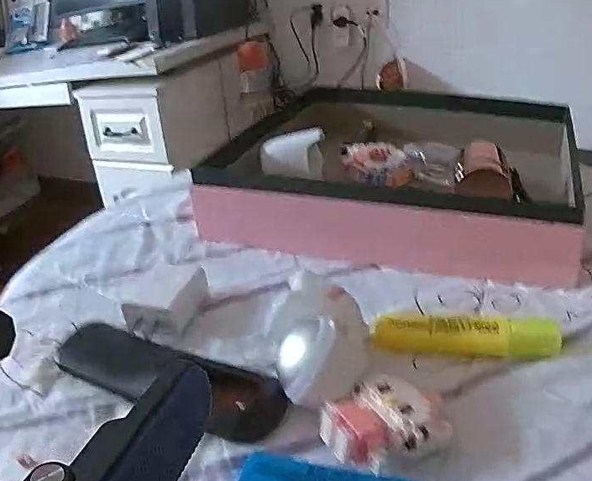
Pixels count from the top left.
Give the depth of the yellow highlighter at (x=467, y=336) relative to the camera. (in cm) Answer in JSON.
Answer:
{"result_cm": 25.9}
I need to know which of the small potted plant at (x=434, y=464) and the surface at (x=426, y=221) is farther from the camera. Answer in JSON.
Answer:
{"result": null}
